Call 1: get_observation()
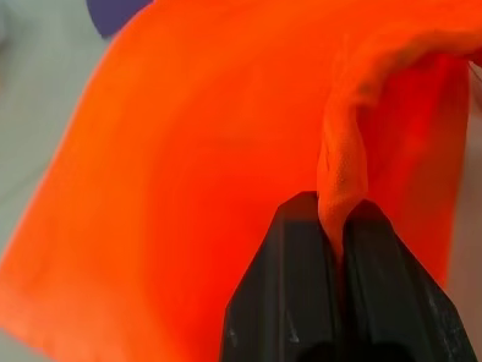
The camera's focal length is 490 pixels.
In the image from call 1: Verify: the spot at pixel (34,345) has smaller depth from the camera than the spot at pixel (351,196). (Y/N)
N
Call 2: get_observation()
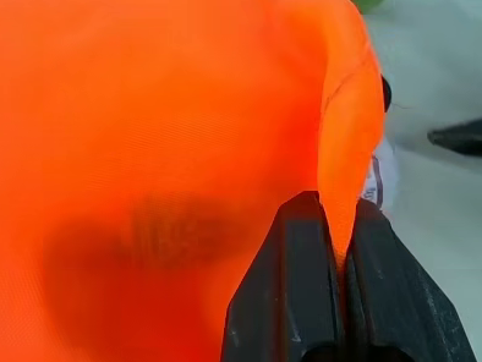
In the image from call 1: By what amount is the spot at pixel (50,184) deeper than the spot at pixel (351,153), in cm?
About 10.8 cm
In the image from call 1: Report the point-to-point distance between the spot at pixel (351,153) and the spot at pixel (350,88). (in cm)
About 1.1 cm
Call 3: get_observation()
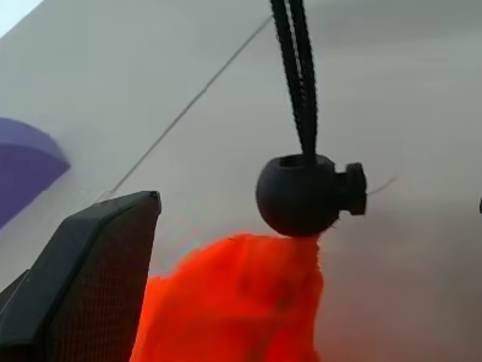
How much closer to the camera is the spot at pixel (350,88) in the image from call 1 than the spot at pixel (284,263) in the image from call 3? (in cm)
3.1 cm
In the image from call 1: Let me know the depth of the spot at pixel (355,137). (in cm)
About 7.6 cm
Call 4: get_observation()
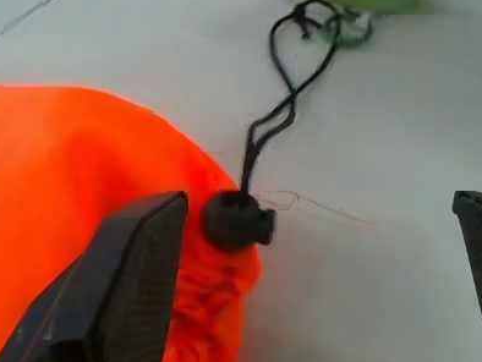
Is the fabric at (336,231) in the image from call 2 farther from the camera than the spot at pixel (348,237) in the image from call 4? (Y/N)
N
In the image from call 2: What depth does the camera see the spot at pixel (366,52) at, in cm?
About 10.1 cm
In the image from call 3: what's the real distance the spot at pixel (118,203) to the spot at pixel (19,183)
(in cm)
About 22.9 cm
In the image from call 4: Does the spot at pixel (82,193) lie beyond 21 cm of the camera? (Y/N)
N
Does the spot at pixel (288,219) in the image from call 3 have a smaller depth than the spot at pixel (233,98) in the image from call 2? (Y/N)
Y
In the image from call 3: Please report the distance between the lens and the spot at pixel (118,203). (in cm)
About 9.0 cm
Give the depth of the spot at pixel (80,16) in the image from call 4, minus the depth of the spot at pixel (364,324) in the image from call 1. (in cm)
20.5 cm
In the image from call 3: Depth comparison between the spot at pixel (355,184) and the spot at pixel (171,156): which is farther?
The spot at pixel (171,156)
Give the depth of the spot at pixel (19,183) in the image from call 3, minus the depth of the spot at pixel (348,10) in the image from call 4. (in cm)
6.0 cm
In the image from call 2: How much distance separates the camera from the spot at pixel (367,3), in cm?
About 23.9 cm
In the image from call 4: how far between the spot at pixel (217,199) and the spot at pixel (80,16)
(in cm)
About 18.3 cm
